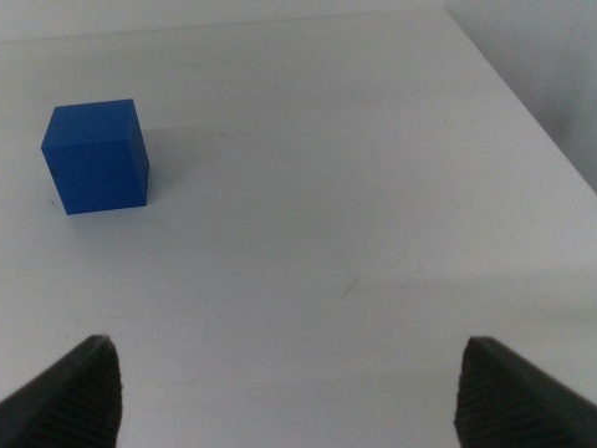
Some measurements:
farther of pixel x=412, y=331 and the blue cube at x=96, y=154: The blue cube at x=96, y=154
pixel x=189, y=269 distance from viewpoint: 0.321 m
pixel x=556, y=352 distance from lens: 0.276 m
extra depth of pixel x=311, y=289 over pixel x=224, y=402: 0.052 m
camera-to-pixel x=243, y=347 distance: 0.278 m
